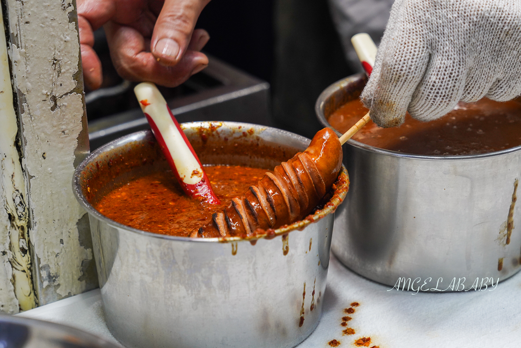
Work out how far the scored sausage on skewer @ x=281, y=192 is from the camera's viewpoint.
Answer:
439mm or so.
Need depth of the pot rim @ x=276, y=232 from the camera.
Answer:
About 408mm.
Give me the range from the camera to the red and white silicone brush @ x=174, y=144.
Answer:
About 500mm from the camera.
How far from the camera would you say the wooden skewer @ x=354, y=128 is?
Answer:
Roughly 472mm from the viewpoint.
